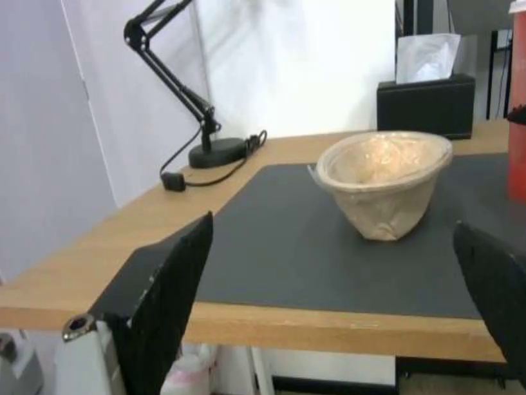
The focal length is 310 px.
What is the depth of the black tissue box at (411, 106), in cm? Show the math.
Actual size: about 19.5 cm
Edges: (376, 106), (473, 106)
Size in the image = 473 - 376 = 97 px
Depth = focal length * actual size / size in the image = 310 * 19.5 / 97 = 62.3 cm
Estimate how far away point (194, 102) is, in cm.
73.5
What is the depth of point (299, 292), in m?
0.323
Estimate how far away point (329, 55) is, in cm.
80.7
